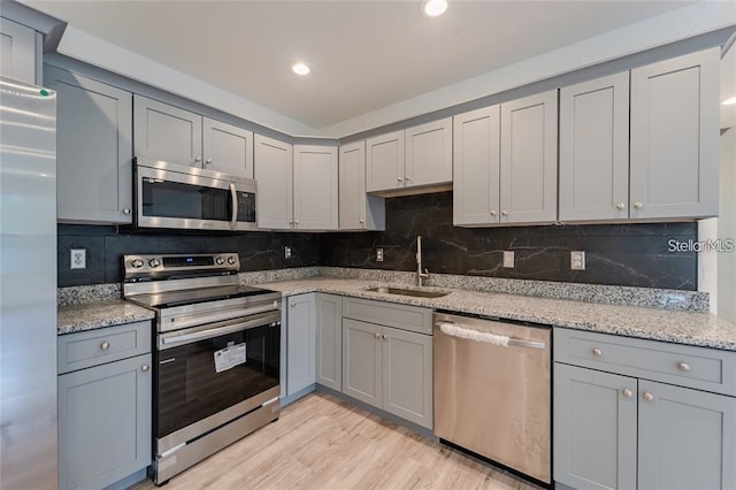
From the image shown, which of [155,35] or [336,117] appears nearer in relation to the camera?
[155,35]

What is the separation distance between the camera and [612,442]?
4.89 ft

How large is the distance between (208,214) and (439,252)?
6.13 feet

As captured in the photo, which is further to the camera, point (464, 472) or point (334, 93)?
point (334, 93)

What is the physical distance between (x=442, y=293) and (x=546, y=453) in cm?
118

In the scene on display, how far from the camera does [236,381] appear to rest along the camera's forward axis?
2.09 m

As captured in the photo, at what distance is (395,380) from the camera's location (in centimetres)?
225

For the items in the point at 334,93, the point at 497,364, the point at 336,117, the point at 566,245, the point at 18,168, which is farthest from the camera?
the point at 336,117

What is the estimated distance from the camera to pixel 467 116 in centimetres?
227

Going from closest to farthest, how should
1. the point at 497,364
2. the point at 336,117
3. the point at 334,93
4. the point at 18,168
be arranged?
1. the point at 18,168
2. the point at 497,364
3. the point at 334,93
4. the point at 336,117

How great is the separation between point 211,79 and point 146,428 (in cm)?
247

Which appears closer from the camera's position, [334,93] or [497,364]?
[497,364]

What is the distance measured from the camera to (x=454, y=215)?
2357 millimetres

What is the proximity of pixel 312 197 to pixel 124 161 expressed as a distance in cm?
144

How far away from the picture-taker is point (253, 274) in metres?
2.91

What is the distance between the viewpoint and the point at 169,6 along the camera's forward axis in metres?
1.73

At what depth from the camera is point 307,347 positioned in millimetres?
2650

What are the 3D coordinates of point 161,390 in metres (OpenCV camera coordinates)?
(-1.15, 0.81, 1.74)

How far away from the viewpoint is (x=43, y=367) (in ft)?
4.16

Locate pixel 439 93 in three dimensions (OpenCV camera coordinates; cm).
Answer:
(62, -130, 270)

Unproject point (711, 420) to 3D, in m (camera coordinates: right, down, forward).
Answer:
(1.41, 0.72, 1.29)

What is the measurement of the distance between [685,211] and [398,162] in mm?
1790

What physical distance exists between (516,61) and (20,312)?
3106mm
